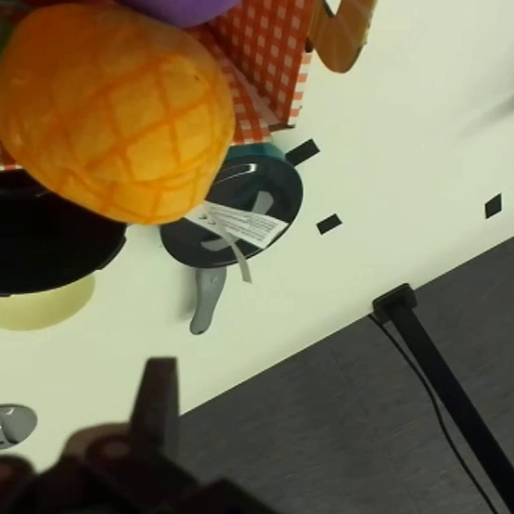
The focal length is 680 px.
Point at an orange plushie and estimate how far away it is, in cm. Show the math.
Location: (110, 101)
Edges: (0, 62), (224, 158)
Apparent size = √((224 − 0)² + (158 − 62)²) = 244 px
Actual size ≈ 9.5 cm
Depth = focal length × actual size ÷ apparent size = 680 × 9.5 ÷ 244 = 26.5 cm
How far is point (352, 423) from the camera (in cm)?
110.7
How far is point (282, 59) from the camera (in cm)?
35.3
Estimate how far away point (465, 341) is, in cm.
108.5
